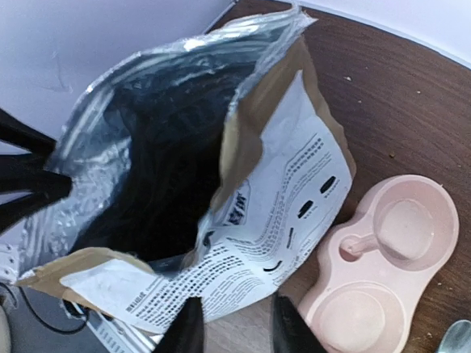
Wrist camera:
(1) you're the gripper. is the pink double bowl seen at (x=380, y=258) less than 10 centimeters from your fingertips?
(a) No
(b) Yes
Solution: a
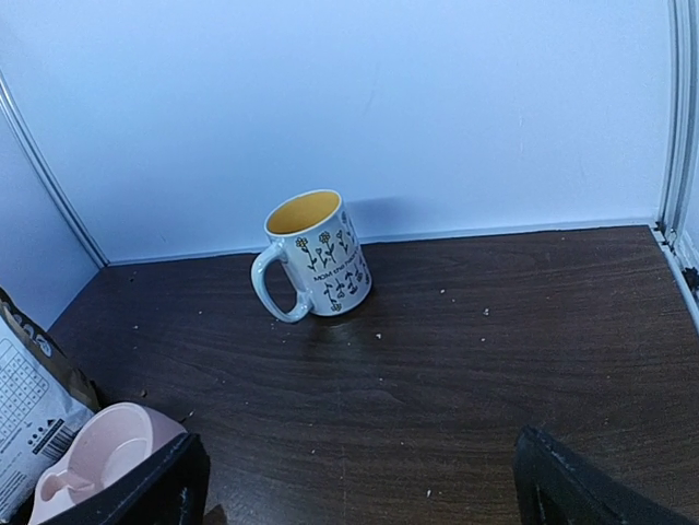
(2) you're the gripper. is the bag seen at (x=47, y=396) less than 90 centimeters from your fingertips?
(a) Yes
(b) No
Solution: a
